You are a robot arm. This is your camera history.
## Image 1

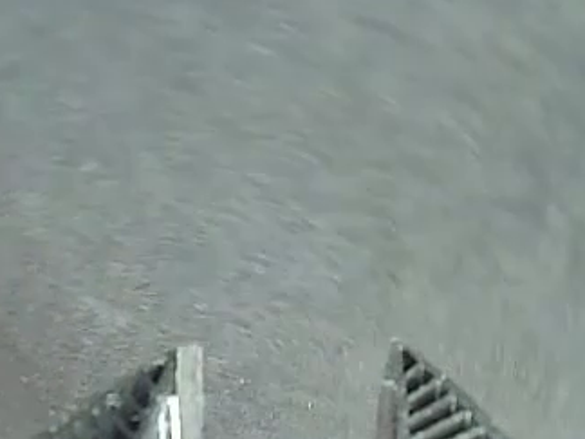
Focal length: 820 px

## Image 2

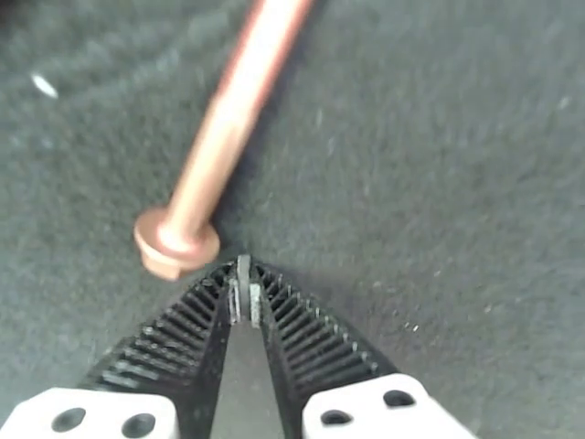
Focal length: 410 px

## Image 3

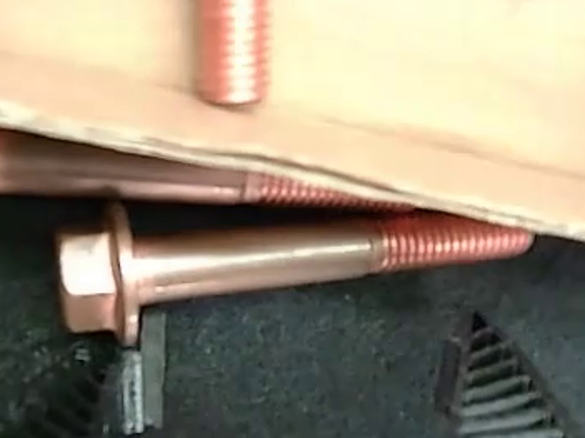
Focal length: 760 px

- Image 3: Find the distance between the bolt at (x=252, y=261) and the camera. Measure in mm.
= 128
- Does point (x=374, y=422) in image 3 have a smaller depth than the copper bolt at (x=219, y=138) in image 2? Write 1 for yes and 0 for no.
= 0
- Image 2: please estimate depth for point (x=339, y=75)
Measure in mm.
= 91
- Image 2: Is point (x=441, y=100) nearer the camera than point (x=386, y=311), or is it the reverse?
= point (x=441, y=100)
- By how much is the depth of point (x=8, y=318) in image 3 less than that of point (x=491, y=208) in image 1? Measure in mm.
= 47
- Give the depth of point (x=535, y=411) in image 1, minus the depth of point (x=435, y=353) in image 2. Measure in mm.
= 70
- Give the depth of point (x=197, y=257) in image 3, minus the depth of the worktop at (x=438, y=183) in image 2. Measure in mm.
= 20
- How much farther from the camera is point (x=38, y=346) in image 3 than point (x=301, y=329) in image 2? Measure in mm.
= 36
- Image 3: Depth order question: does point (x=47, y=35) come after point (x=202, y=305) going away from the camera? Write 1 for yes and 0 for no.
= 0
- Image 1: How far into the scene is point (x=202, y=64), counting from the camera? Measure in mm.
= 162
